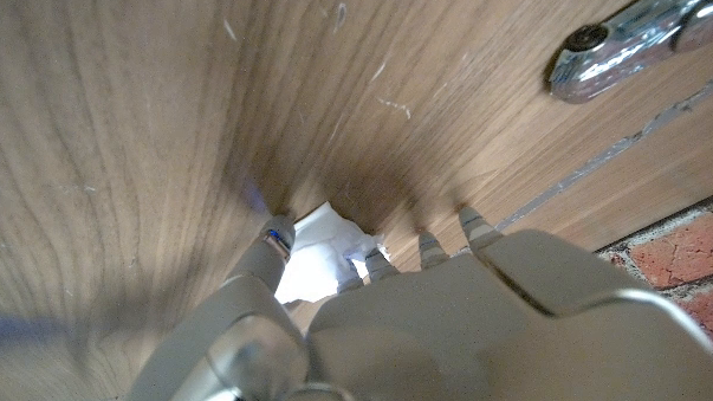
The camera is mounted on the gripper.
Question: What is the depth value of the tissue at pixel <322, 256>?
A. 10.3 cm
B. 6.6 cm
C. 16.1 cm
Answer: C. 16.1 cm

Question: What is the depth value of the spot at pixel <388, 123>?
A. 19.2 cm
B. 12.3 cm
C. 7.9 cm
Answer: B. 12.3 cm

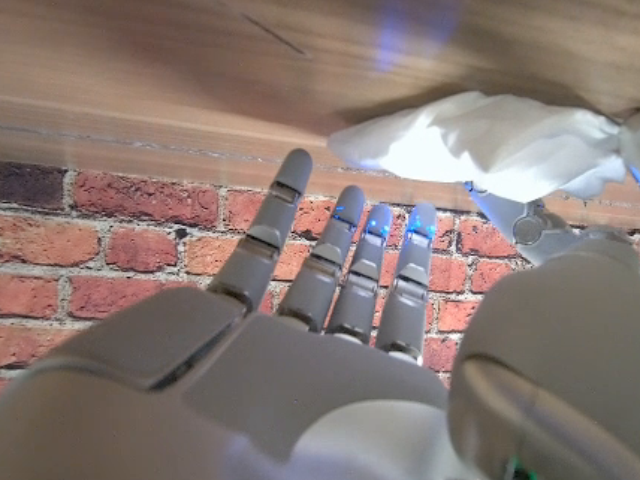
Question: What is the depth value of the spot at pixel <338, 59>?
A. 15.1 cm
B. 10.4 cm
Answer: B. 10.4 cm

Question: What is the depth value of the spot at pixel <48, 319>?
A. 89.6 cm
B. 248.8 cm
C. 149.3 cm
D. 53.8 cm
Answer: D. 53.8 cm

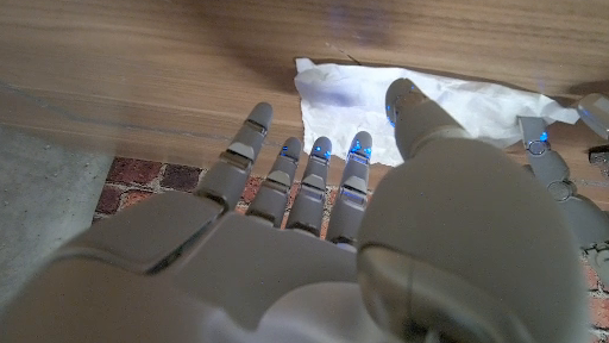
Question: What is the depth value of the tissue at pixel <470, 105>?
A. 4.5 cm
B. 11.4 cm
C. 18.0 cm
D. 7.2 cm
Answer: C. 18.0 cm

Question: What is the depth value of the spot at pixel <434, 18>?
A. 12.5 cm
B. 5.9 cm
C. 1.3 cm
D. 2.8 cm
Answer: A. 12.5 cm

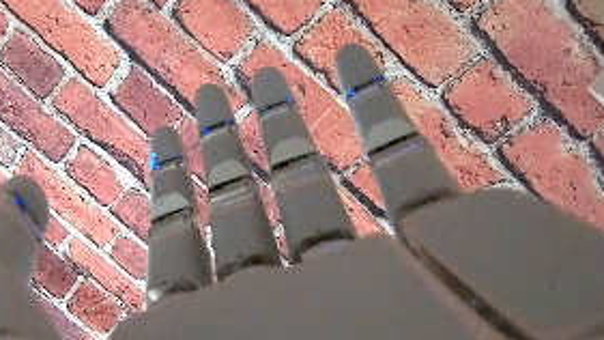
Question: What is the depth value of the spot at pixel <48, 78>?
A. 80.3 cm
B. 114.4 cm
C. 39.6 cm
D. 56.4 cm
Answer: D. 56.4 cm

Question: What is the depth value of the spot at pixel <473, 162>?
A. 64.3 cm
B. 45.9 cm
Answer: A. 64.3 cm

